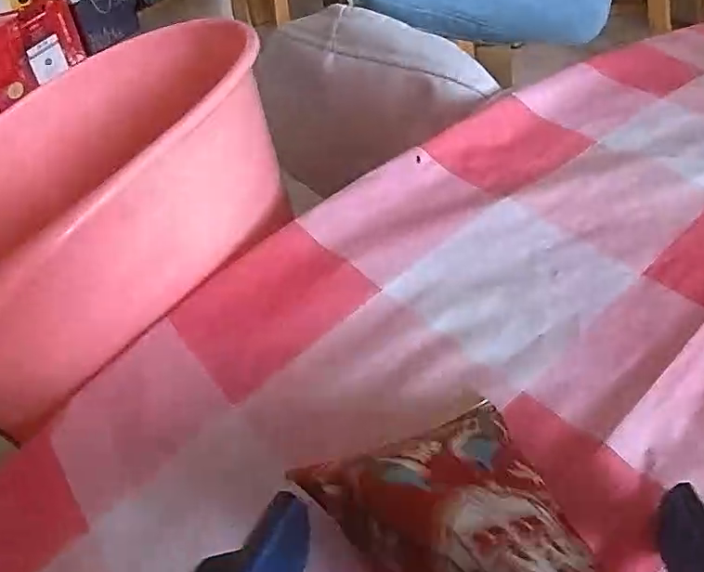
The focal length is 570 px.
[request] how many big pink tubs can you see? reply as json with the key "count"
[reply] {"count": 1}
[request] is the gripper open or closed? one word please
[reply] open
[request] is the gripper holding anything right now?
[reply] no, its fingers are open and the shiny packet just sits between them.
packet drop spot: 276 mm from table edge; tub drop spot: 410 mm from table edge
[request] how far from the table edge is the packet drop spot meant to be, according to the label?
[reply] the label puts the packet drop spot at 276 mm from the table edge.
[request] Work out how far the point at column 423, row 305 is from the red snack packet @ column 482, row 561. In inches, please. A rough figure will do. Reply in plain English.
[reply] Roughly 3 inches.
